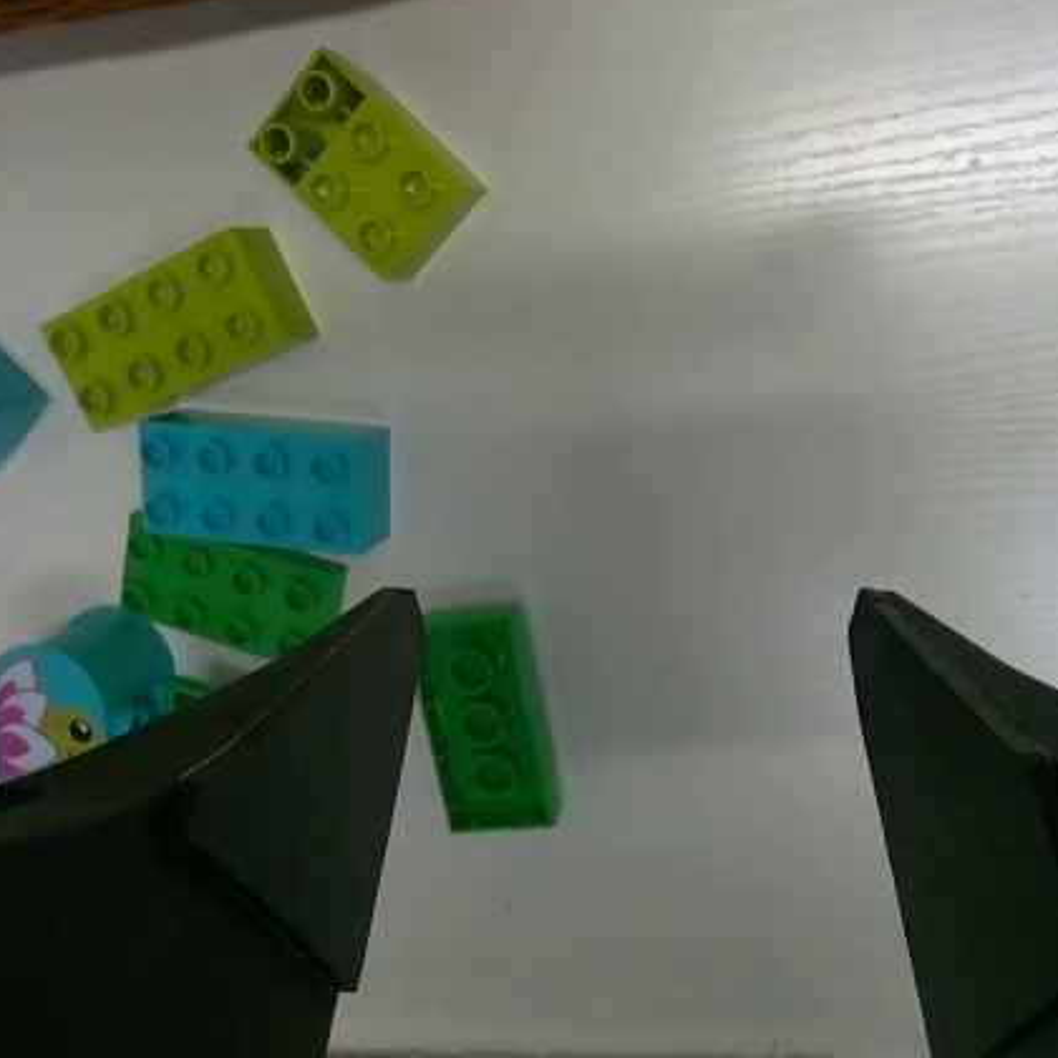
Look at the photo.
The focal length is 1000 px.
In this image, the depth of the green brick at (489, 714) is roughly 0.27m.
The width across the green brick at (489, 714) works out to 0.03m.
